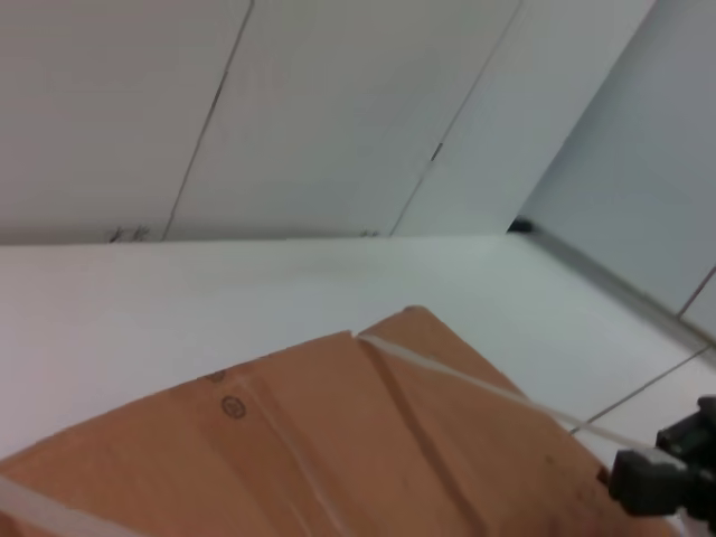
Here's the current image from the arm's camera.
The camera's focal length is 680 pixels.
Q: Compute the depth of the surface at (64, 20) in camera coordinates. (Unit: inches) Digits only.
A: 21.9
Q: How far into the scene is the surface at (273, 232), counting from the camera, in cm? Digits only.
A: 87.7
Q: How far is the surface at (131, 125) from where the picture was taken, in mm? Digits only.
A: 655
